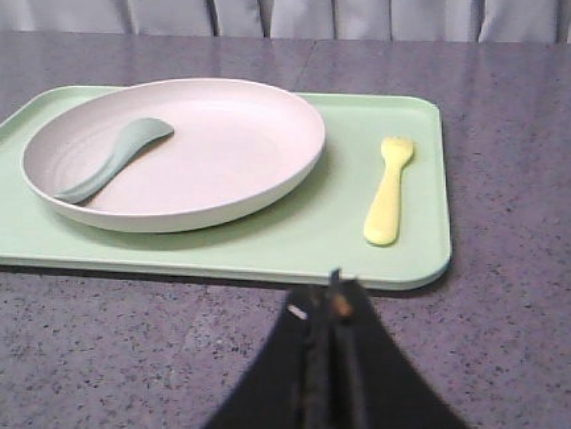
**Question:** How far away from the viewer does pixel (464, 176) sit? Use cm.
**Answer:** 49.1 cm.

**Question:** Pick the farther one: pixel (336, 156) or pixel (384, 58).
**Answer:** Pixel (384, 58).

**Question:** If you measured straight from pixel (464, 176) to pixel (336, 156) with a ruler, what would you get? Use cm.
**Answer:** 10.2 cm.

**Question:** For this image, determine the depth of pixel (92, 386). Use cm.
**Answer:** 33.8 cm.

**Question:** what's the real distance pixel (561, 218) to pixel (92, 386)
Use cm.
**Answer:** 31.0 cm.

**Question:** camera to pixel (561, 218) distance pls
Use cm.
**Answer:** 43.7 cm.

